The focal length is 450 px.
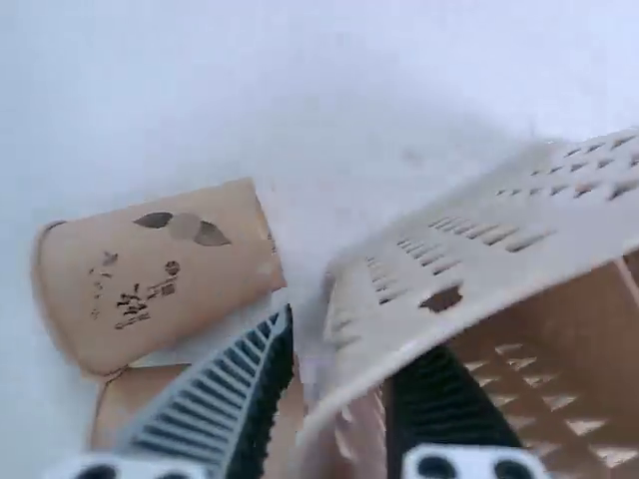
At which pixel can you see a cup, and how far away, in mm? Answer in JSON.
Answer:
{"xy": [150, 269], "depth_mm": 181}

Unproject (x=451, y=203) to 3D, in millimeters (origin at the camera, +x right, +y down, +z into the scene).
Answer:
(66, -19, 227)

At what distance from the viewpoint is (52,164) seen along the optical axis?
24.1cm

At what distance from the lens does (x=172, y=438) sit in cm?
8.4

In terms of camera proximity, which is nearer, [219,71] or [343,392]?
[343,392]

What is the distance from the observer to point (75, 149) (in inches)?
9.43

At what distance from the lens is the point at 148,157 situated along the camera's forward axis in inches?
9.34

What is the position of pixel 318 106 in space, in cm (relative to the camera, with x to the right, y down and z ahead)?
(-0.1, -6.8, 22.9)

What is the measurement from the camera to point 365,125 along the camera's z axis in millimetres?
228

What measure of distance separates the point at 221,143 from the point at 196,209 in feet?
0.188

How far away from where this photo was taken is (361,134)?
0.229 m

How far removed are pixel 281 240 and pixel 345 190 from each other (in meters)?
0.043

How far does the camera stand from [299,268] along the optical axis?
237 mm

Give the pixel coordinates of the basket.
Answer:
(499,239)

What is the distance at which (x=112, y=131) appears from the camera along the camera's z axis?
0.779 feet

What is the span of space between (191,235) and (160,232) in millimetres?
12

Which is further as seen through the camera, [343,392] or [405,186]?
[405,186]

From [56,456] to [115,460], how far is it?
23.4 cm
